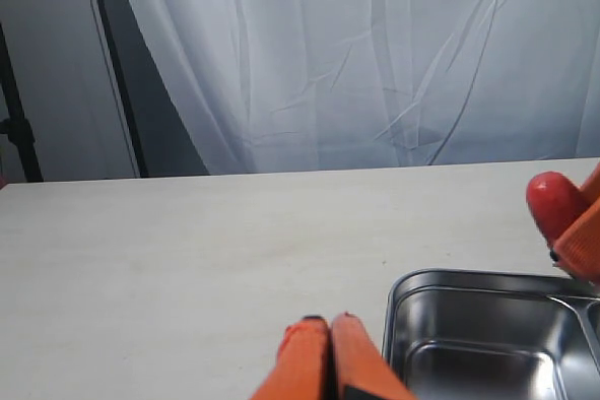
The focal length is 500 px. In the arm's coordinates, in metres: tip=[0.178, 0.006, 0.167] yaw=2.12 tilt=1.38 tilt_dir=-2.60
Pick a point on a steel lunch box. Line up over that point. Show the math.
Steel lunch box: pixel (487, 375)
Spot straight below the gripper: below the picture
Offset right in the picture ~ 0.122 m
Offset up in the picture ~ 0.172 m
Picture right, in the arm's axes = (cos(yaw), sin(yaw)) = (cos(2.12), sin(2.12)) = (-0.522, 0.853)
Picture up, in the arm's axes = (-sin(yaw), cos(yaw)) = (-0.853, -0.522)
Move = offset right * picture right + offset up * picture up = 0.122 * (-0.522, 0.853) + 0.172 * (-0.853, -0.522) = (-0.210, 0.014) m
New position = tip + move = (0.178, 0.006) + (-0.210, 0.014) = (-0.032, 0.020) m
Length of the move = sqrt((-0.210)**2 + 0.014**2) = 0.210 m
Lined up to begin with (within 0.02 m)? 0.210 >= 0.02, so no
